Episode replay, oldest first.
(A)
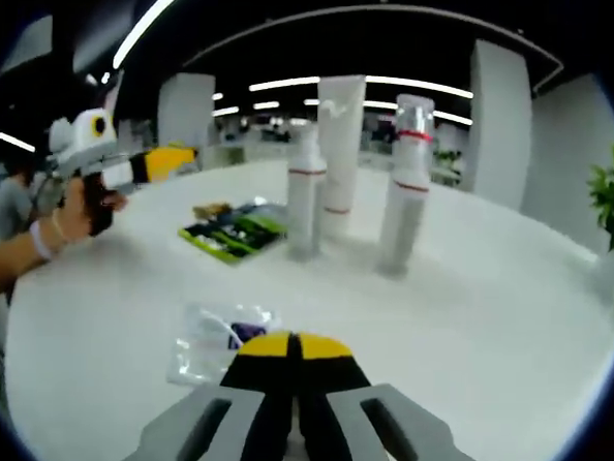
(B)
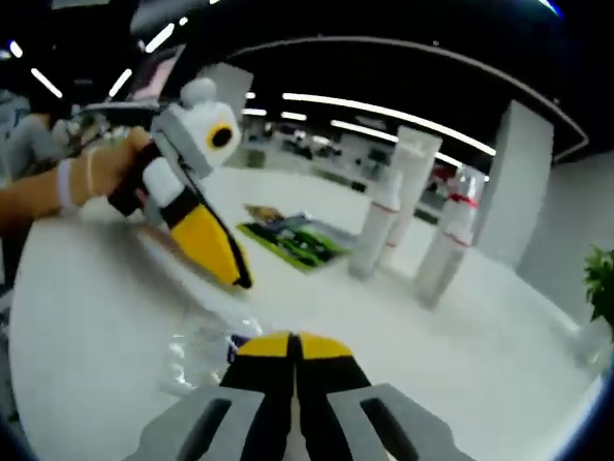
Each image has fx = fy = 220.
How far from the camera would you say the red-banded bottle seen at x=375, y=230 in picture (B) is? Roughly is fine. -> About 22 cm.
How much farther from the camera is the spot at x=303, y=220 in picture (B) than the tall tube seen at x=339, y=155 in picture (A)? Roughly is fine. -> 14 cm.
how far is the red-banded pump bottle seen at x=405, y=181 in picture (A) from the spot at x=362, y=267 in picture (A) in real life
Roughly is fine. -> About 9 cm.
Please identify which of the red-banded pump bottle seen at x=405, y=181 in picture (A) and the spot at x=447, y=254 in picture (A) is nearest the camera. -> The red-banded pump bottle seen at x=405, y=181 in picture (A).
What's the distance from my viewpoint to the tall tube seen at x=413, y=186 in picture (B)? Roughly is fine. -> About 25 cm.
